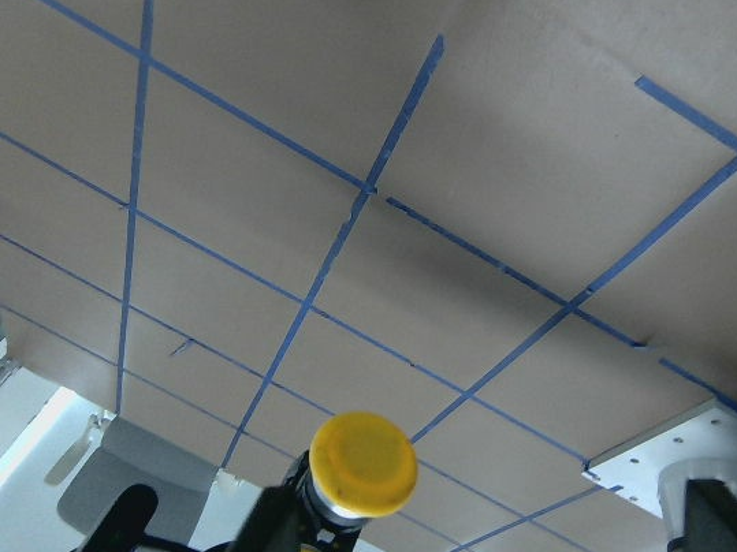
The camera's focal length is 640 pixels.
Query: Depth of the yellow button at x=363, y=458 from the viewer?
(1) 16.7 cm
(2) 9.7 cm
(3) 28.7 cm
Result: 3
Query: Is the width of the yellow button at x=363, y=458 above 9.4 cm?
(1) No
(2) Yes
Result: 1
